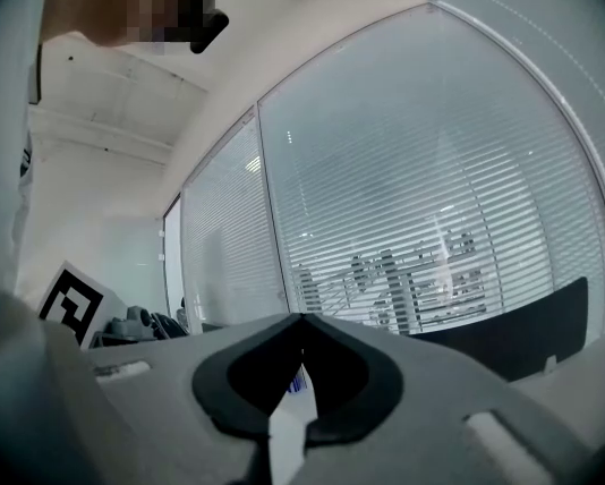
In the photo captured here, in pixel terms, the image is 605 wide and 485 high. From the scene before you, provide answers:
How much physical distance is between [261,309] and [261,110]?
1091mm

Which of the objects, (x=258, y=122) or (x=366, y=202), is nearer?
(x=366, y=202)

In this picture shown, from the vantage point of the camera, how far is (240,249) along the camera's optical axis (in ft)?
2.836

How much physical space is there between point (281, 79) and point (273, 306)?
121.0 cm

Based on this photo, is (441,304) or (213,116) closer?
(441,304)

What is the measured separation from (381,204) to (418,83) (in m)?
0.466

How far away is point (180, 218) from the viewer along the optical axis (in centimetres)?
142.9

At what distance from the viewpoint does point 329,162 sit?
1.914 ft

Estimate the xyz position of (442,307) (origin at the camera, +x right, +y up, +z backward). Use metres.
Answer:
(0.371, -0.182, -0.372)

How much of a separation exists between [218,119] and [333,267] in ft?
4.856

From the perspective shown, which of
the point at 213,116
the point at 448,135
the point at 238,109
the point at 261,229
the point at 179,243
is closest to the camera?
the point at 448,135

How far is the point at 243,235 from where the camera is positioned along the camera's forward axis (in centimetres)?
85.8

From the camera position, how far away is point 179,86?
131.2 centimetres

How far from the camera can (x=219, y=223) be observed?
100.3cm

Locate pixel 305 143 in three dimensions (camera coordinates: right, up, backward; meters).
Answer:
(0.011, 0.415, -0.648)

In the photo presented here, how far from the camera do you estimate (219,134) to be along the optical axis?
107.9 cm

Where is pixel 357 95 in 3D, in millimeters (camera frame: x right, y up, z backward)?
(213, 561, -506)

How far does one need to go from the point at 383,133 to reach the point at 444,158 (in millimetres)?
209

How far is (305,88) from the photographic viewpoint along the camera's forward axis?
25.65 inches

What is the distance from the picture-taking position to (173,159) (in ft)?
5.962

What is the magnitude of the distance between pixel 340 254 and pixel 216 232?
81.2cm

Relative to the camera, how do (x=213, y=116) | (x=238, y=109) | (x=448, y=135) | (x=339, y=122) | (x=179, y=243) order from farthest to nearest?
(x=179, y=243) → (x=213, y=116) → (x=238, y=109) → (x=339, y=122) → (x=448, y=135)

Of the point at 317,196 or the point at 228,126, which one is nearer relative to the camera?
the point at 317,196
